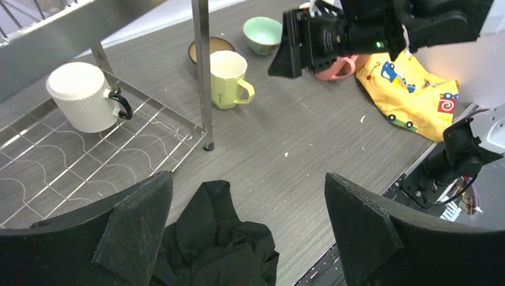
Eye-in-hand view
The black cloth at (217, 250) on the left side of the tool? Yes.
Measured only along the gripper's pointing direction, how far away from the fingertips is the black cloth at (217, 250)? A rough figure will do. Approximately 3 cm.
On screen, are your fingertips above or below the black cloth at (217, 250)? Above.
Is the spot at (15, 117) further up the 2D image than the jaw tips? Yes.
